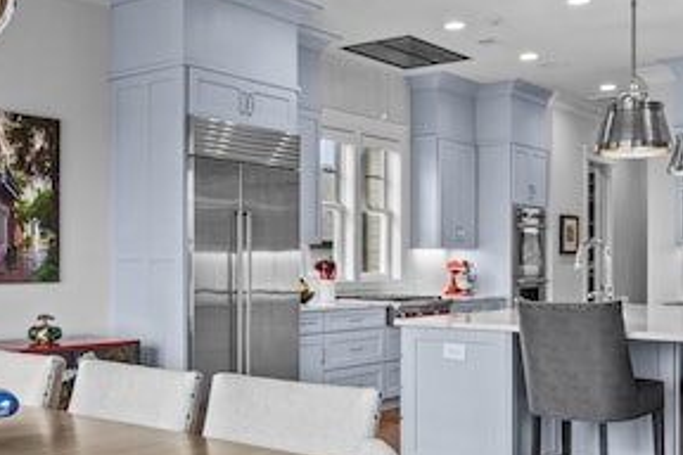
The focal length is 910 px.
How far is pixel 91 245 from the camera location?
5278mm

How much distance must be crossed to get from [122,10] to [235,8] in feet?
2.21

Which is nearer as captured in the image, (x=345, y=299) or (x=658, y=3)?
(x=658, y=3)

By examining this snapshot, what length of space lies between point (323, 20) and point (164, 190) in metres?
1.93

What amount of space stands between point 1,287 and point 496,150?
519 cm

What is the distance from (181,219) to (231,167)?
19.9 inches

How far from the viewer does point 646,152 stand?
15.4 ft

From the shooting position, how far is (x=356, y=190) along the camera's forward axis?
25.3 ft

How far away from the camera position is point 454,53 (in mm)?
7426

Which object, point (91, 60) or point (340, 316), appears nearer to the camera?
point (91, 60)

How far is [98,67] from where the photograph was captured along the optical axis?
5.37 metres

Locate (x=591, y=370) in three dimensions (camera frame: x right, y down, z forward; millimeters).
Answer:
(1017, 594, 3832)

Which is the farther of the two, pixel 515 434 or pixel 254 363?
pixel 254 363

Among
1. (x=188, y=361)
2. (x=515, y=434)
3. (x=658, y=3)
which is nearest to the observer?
(x=515, y=434)

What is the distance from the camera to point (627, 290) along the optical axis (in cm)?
1202

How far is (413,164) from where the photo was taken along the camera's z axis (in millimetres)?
8260

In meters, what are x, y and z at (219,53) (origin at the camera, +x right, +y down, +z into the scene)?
(-0.72, -1.01, 5.34)

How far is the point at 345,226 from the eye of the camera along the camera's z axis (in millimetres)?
7667

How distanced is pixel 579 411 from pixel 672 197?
4.91 metres

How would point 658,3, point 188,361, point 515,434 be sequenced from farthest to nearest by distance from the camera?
point 658,3 → point 188,361 → point 515,434

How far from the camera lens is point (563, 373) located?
3905 mm

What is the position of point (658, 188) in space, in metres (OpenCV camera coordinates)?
(2.82, -0.33, 8.57)

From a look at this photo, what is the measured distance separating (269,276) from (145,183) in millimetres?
997
